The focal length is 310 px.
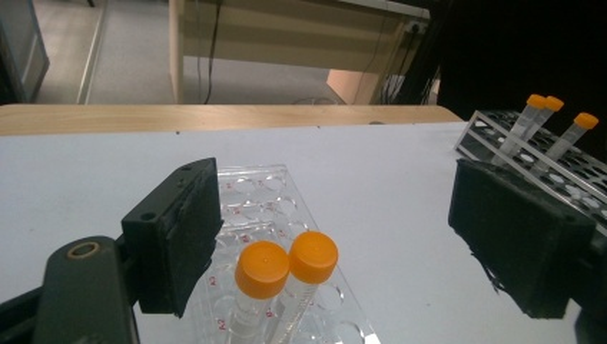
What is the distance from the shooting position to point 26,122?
360 mm

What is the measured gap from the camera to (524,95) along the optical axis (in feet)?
3.645

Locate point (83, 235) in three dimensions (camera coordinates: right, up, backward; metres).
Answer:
(-0.174, -0.051, -0.245)

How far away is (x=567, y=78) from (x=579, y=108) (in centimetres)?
10.4

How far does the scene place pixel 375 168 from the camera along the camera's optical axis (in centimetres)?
42.0

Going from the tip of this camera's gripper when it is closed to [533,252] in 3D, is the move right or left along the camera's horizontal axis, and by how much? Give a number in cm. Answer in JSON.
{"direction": "right", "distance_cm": 4.1}

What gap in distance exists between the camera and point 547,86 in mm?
1035

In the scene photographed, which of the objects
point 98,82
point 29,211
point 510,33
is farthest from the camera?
point 98,82

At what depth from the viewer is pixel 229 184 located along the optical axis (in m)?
0.227

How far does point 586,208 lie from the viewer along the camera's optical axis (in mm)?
373

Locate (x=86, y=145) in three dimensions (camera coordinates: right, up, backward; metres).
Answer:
(-0.228, 0.028, -0.325)

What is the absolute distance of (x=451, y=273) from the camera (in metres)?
0.305

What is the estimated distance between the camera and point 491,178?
0.267ft

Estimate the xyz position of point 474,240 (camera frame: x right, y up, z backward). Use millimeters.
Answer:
(48, -19, -87)

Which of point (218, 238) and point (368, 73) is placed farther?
point (368, 73)

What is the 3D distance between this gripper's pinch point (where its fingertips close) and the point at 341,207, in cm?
23.7

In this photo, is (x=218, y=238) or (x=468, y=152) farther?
(x=468, y=152)

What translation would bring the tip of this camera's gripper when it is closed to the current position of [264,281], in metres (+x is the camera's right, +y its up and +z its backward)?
(-0.024, -0.039, -0.005)

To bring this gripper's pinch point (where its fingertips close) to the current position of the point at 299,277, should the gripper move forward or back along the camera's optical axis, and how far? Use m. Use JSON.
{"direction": "forward", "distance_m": 0.019}

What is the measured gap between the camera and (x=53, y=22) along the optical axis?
87.13 inches

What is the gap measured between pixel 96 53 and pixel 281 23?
52.69 inches

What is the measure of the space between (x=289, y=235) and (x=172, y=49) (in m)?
1.793

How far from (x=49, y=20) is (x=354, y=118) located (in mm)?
2704

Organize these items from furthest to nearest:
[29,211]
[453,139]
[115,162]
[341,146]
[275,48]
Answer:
[275,48] → [453,139] → [341,146] → [115,162] → [29,211]

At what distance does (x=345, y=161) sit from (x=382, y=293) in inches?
7.44

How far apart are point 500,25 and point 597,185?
1.069 m

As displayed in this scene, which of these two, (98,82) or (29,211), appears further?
(98,82)
